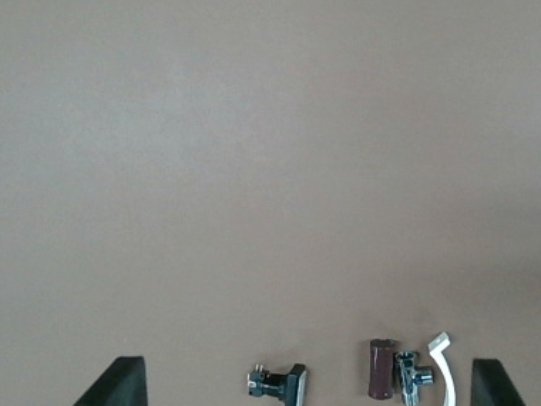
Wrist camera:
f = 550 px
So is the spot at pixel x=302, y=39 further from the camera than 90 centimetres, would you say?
No.
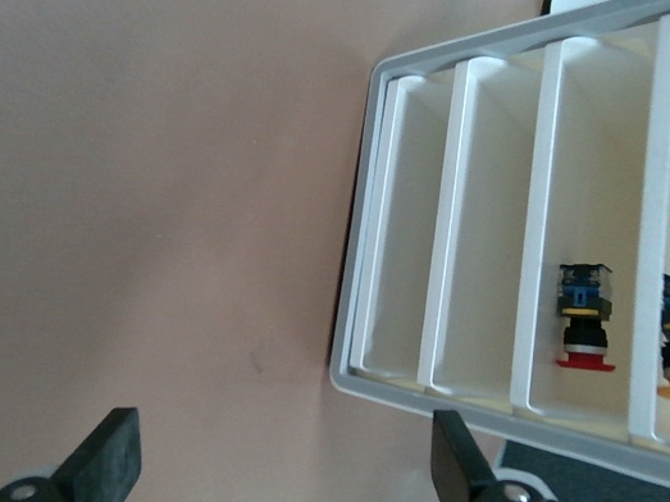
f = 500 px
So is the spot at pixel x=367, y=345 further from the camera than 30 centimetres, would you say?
Yes.
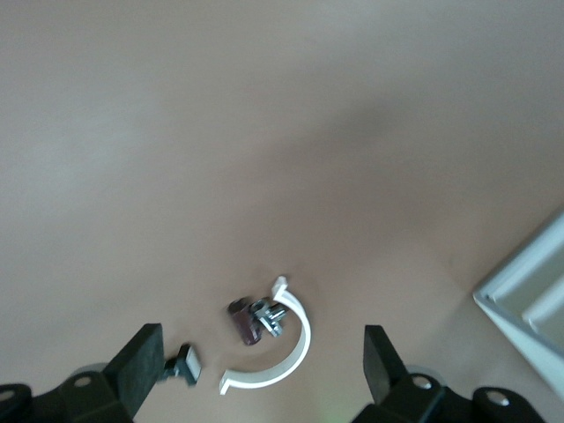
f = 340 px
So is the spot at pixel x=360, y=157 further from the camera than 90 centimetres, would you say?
No.
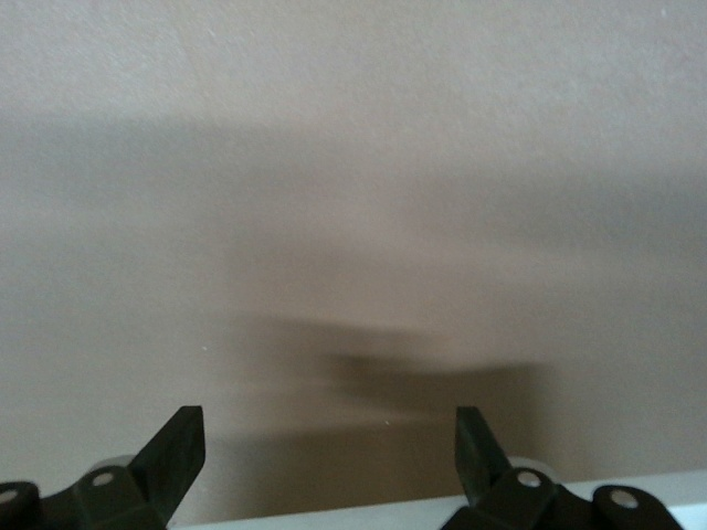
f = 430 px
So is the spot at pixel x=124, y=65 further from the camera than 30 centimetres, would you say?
No.
